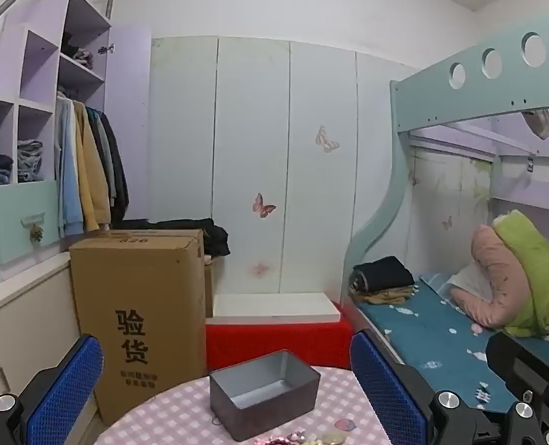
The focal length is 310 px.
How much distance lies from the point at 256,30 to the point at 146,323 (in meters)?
1.629

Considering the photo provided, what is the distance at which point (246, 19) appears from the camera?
1.540 metres

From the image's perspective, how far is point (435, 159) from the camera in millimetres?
1780

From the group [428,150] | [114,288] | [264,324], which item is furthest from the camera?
[428,150]

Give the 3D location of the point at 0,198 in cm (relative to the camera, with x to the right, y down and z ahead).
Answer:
(-79.2, -9.7, 64.7)

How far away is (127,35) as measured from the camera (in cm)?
136.5

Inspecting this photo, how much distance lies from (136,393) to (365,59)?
210.3 centimetres

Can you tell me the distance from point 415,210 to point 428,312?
656mm

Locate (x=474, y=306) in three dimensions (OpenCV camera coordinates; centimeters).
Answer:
(107.2, 39.9, 133.5)

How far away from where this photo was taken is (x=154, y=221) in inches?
63.76

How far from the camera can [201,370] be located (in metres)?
1.146

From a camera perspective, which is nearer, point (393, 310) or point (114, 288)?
point (114, 288)

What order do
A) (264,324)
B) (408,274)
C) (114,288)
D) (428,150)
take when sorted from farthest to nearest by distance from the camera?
(428,150) > (408,274) > (264,324) > (114,288)

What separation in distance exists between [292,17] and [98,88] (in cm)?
119.1

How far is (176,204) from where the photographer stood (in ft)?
5.335

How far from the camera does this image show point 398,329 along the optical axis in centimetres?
127.1

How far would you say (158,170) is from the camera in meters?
1.585

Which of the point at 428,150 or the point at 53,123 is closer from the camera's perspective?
the point at 53,123

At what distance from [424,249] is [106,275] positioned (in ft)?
5.932

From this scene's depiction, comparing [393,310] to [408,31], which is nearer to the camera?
[393,310]

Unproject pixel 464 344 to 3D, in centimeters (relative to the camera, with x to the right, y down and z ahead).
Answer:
(86.3, 49.8, 110.4)

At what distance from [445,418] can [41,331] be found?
3.376 ft

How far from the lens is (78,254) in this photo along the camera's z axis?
89.3cm
